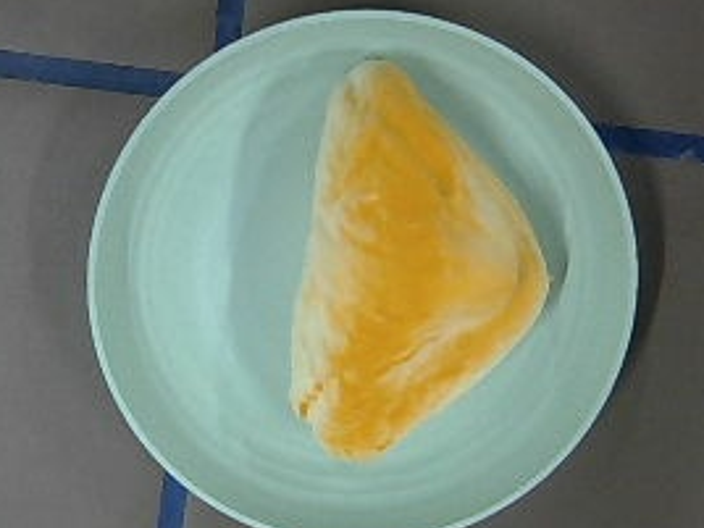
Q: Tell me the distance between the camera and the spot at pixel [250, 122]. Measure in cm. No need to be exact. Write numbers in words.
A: forty-four centimetres
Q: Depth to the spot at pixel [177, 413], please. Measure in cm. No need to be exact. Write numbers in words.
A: forty-six centimetres
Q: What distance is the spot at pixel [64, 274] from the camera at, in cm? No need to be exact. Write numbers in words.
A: forty-six centimetres
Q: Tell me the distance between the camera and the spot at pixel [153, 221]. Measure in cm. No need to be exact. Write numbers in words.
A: forty-five centimetres
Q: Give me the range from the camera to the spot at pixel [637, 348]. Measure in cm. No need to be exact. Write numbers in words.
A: forty-eight centimetres
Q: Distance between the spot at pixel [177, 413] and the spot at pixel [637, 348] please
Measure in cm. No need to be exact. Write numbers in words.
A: eighteen centimetres
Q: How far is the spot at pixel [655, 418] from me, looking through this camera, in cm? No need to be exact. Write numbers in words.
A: forty-eight centimetres
